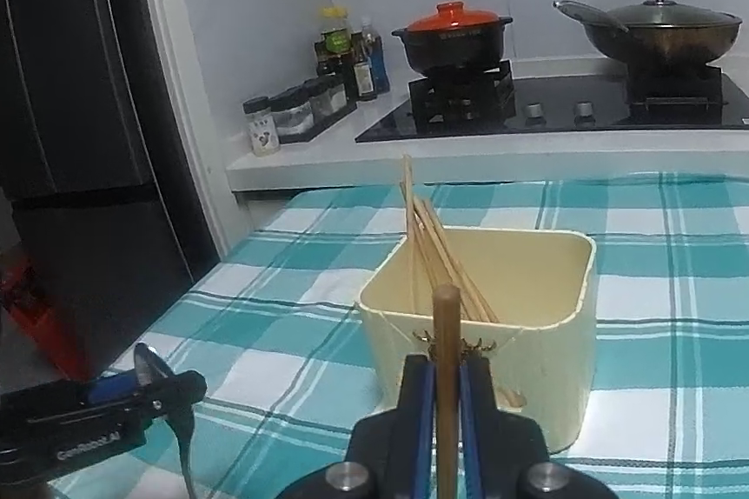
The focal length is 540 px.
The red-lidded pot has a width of 8 inches.
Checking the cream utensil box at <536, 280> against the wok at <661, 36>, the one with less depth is the cream utensil box.
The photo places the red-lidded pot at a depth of 39 inches.
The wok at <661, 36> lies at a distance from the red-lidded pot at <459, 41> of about 15 inches.
